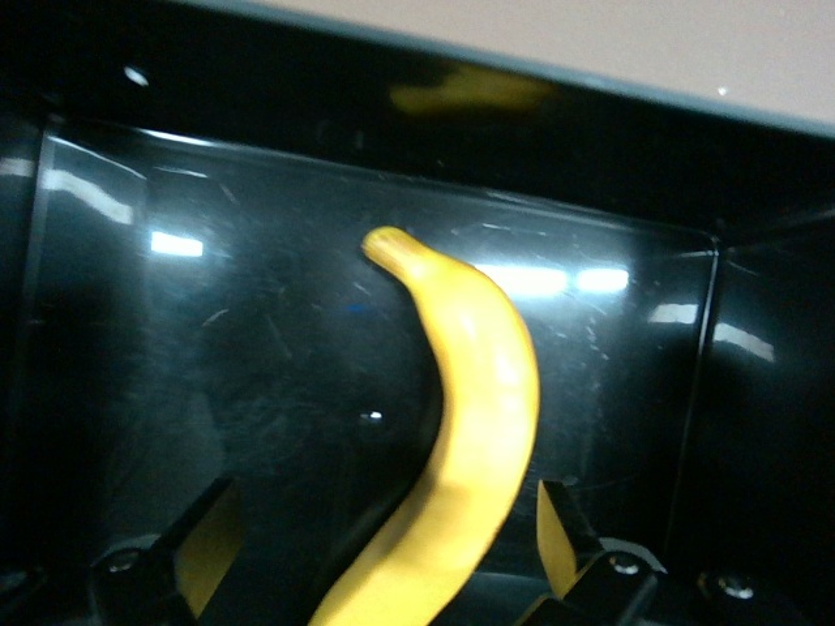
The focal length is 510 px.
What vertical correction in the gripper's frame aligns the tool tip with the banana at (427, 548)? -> 2.4 cm down
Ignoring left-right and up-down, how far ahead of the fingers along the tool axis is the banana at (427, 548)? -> approx. 2.0 cm
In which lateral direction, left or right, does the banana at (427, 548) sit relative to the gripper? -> right
